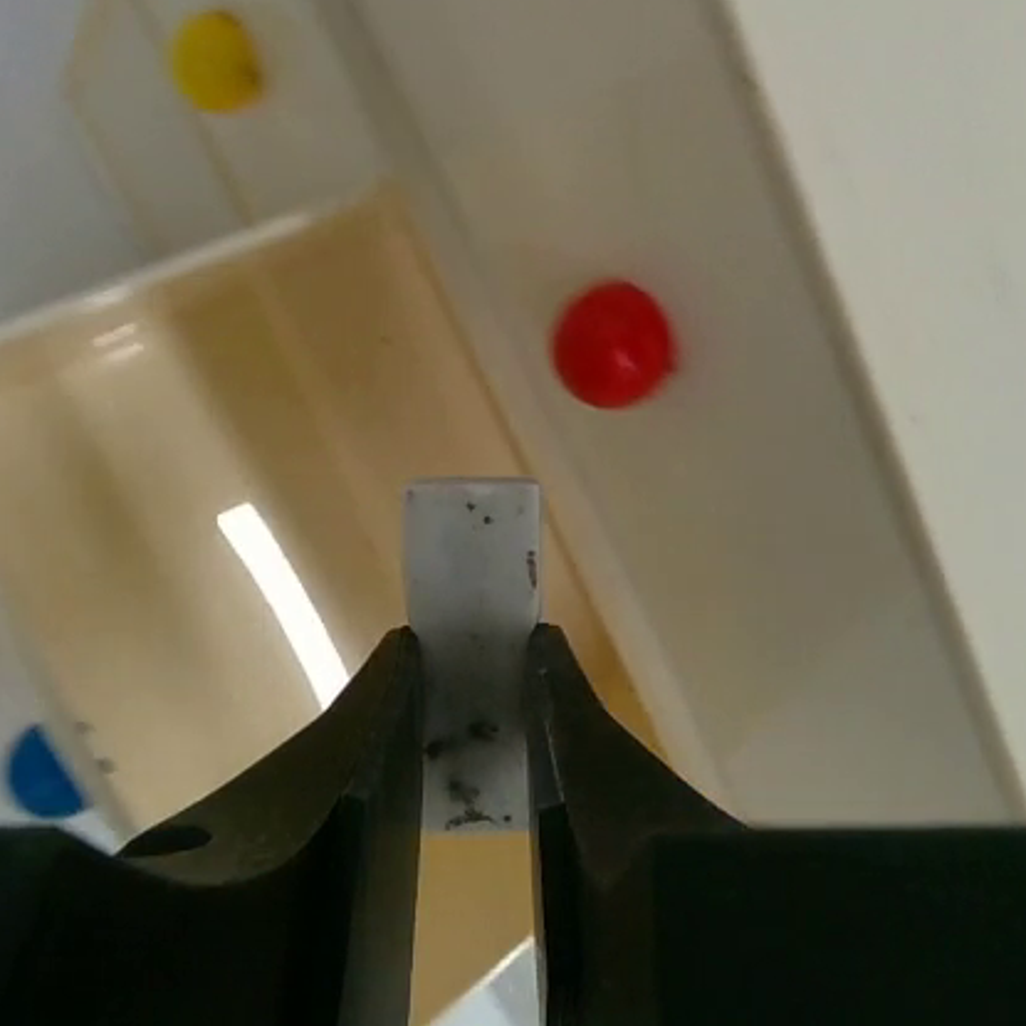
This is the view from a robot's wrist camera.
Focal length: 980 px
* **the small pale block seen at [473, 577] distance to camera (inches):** 6
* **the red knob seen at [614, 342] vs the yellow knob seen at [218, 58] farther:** yellow knob
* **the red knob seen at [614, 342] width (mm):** 18
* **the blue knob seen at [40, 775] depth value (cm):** 18
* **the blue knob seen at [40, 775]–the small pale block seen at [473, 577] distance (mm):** 98
